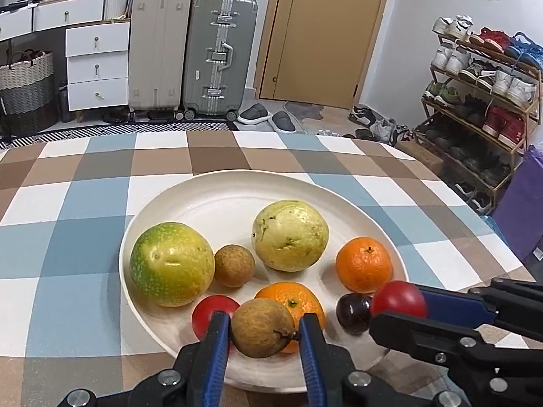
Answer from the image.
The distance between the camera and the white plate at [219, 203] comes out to 29 centimetres.
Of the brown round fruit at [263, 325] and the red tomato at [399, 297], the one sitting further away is the red tomato.
